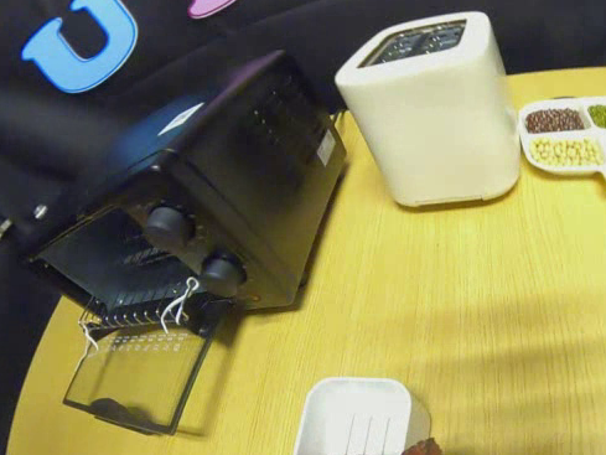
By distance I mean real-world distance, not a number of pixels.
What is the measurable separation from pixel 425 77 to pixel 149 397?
1.428 feet

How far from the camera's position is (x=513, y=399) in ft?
0.67

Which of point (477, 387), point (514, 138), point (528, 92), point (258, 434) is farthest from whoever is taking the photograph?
point (528, 92)

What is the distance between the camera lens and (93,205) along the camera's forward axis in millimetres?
313

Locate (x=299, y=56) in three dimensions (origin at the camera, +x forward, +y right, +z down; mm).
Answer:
(717, -31, -377)

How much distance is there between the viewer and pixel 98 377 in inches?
19.27

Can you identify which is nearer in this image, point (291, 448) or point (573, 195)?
point (291, 448)

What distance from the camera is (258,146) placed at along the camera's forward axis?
1.146 ft

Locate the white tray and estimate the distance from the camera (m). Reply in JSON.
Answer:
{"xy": [352, 429], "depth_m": 0.231}

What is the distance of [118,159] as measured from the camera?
36.5 cm

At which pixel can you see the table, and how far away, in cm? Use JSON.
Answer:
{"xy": [604, 352], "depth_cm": 19.1}

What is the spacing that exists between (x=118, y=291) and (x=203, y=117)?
1.127 feet

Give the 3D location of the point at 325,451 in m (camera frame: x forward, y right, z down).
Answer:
(0.224, 0.007, 0.163)

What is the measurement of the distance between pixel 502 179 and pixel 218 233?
0.24 m

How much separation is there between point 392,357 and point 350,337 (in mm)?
44

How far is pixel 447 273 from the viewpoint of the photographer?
308mm

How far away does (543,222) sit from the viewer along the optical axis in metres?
0.30

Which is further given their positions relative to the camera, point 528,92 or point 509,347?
point 528,92

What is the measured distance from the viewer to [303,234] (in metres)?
0.38
